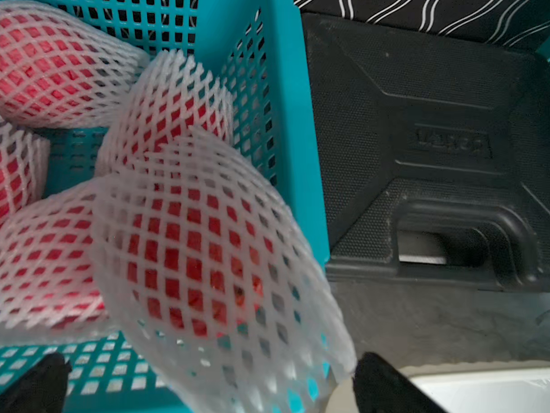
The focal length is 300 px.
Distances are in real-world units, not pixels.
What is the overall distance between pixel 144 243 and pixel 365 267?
0.143 metres

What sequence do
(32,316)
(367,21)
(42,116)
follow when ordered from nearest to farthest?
1. (32,316)
2. (42,116)
3. (367,21)

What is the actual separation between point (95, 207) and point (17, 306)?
58 mm

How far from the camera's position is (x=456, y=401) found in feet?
0.858

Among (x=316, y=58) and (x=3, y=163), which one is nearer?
(x=3, y=163)

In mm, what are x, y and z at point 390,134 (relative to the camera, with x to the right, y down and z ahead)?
(79, -48, 235)

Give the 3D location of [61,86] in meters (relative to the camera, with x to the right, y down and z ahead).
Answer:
(-0.134, -0.071, 0.167)

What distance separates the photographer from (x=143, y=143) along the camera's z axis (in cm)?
16.2

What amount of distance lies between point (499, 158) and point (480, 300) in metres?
0.118

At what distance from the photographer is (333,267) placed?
203mm

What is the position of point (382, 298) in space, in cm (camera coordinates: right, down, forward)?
(8.4, 7.0, 27.1)

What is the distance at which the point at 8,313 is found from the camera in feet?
0.404

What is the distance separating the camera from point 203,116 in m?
0.175

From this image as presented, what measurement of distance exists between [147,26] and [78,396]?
22.2 cm

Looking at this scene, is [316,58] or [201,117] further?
[316,58]

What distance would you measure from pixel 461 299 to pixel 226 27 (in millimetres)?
284

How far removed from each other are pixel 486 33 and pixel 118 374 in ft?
1.389

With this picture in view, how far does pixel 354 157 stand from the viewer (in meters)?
0.224

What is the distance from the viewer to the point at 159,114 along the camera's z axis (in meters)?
0.165

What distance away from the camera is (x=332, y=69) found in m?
0.239

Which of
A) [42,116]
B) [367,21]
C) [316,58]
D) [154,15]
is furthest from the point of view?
[367,21]

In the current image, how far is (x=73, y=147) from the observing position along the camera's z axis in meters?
0.206

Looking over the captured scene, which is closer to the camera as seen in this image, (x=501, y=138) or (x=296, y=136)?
(x=296, y=136)
